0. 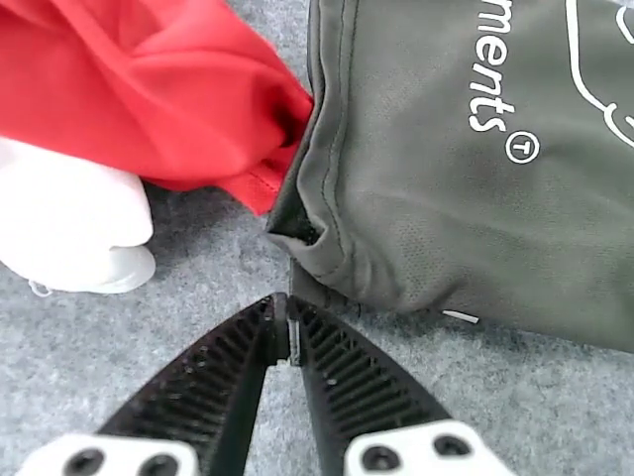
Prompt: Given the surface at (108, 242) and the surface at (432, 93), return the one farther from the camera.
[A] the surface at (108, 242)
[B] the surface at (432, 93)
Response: B

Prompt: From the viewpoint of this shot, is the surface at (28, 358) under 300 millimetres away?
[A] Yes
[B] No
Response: A

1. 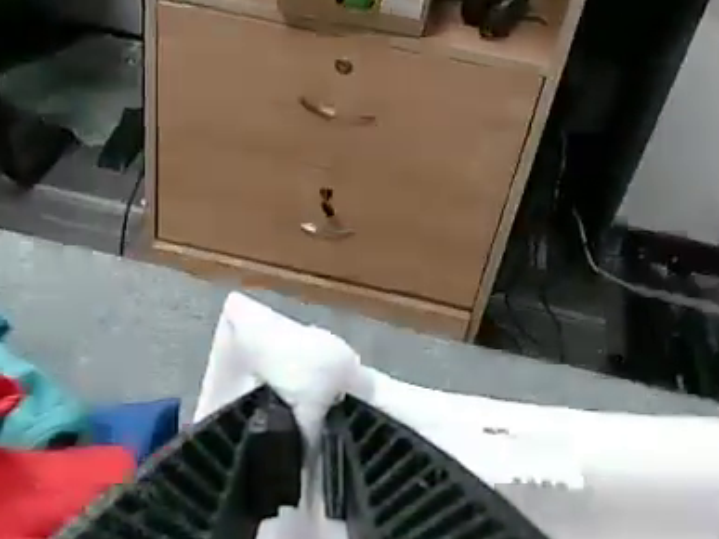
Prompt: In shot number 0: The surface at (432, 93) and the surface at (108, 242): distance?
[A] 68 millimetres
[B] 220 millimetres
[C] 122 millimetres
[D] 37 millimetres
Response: C

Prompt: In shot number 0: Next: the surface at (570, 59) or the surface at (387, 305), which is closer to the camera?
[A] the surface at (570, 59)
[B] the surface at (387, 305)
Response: B

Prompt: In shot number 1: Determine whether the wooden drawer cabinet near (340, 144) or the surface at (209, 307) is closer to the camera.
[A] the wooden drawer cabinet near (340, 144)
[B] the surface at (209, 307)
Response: B

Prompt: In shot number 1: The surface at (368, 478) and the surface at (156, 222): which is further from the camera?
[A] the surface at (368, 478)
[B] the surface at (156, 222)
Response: B

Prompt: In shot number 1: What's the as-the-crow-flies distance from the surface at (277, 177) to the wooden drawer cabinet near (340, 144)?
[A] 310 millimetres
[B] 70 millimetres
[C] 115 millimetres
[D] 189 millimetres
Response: C

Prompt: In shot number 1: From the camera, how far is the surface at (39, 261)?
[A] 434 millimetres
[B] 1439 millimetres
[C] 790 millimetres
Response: A

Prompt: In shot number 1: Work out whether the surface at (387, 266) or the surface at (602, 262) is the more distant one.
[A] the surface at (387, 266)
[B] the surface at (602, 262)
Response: B

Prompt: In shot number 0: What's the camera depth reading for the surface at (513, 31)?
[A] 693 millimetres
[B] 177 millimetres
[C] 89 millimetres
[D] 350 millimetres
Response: B

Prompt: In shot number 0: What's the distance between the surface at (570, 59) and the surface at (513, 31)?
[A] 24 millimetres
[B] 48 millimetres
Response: A

